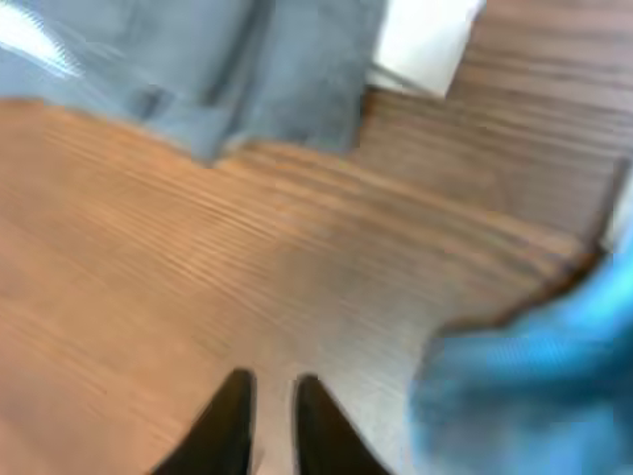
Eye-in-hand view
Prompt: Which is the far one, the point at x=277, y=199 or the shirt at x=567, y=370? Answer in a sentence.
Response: The more distant is the point at x=277, y=199.

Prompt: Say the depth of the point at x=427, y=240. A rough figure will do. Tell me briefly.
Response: Roughly 165mm.

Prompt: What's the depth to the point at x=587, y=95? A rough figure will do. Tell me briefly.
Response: 138mm from the camera.

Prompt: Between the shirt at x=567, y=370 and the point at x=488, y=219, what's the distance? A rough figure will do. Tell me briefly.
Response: Estimated: 56mm.

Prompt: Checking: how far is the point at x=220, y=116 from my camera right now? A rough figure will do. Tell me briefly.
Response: Roughly 127mm from the viewpoint.

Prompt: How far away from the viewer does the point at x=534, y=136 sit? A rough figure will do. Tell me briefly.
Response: Depth: 145mm.

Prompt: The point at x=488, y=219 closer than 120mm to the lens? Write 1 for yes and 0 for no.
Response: 0

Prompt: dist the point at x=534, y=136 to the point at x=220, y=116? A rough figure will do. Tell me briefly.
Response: About 101mm apart.

